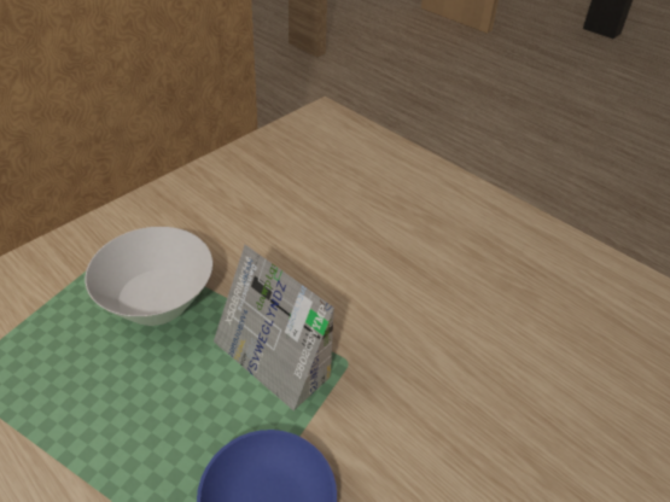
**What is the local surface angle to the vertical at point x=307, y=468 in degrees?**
~50°

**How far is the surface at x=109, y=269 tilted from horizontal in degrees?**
~59°

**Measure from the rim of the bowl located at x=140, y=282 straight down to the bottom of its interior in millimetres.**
~42 mm

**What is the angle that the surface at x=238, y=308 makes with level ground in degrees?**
~64°

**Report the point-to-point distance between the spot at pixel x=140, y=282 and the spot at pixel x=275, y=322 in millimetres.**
~186 mm

